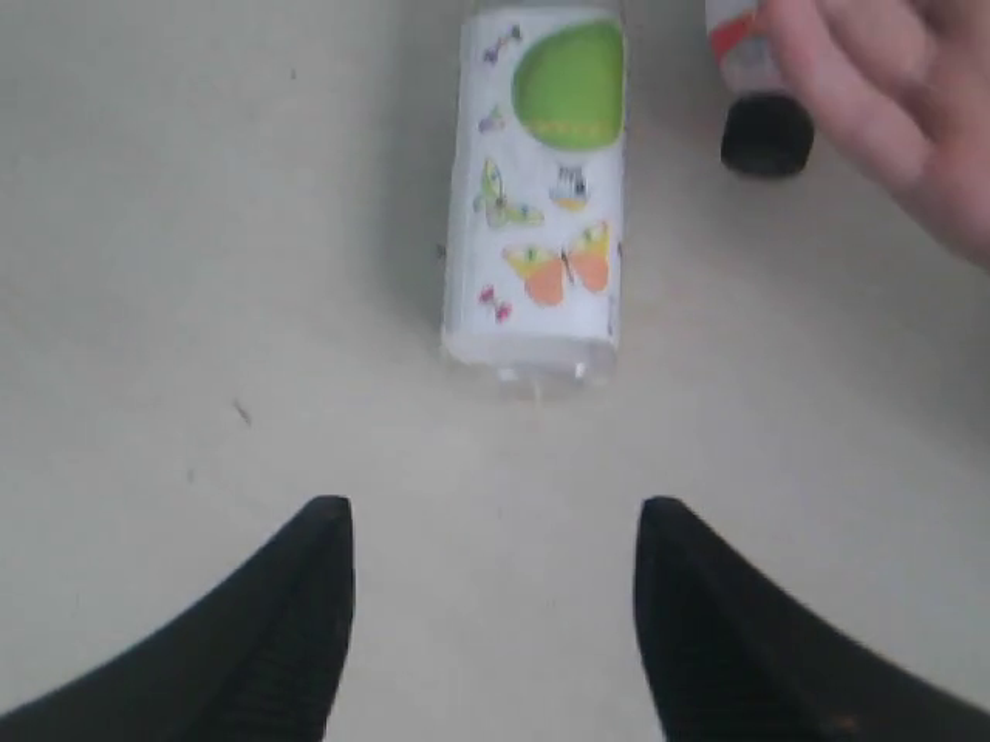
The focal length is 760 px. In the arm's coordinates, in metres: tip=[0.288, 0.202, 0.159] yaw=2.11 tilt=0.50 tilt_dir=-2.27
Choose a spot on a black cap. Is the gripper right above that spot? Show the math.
Black cap: at (768, 139)
Going straight down, the gripper lands at: (567, 483)
Error right in the image ≈ 0.070 m
Error up in the image ≈ 0.121 m
Image right, in the arm's axes = (cos(yaw), sin(yaw)) = (cos(2.11), sin(2.11)) = (-0.513, 0.858)
Image up, in the arm's axes = (-sin(yaw), cos(yaw)) = (-0.858, -0.513)
Move = error right × image right + error up × image up = 0.070 × (-0.513, 0.858) + 0.121 × (-0.858, -0.513) = (-0.140, -0.002) m
New position = tip + move = (0.288, 0.202) + (-0.140, -0.002) = (0.148, 0.200) m
Length of the move = √((-0.140)² + (-0.002)²) = 0.140 m
Lined up (within 0.02 m)? 0.140 ≥ 0.02, so no
